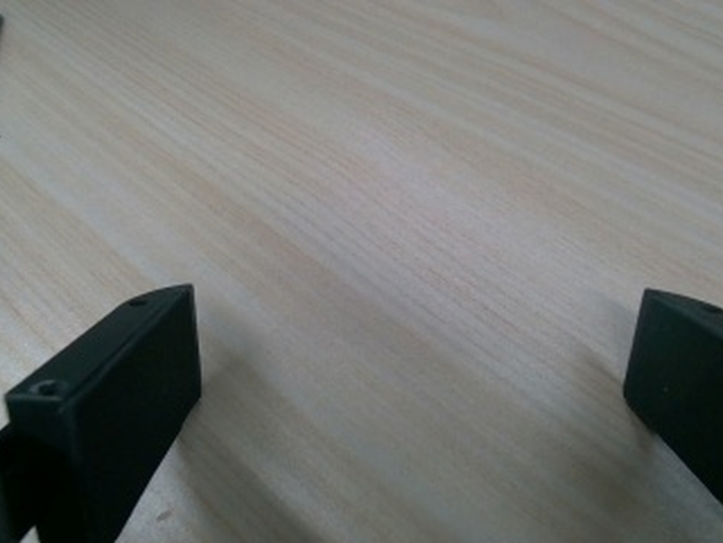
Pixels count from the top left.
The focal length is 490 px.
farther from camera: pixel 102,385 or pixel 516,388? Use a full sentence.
Of pixel 102,385 and pixel 516,388, the one with the larger depth is pixel 516,388.
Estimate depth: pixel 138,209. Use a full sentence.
Measured from the camera, pixel 138,209 is 11.9 centimetres away.
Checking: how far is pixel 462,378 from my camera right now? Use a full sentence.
The camera is separated from pixel 462,378 by 10.0 centimetres.
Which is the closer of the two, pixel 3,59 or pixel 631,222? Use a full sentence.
When pixel 3,59 and pixel 631,222 are compared by distance to the camera, the closer is pixel 631,222.
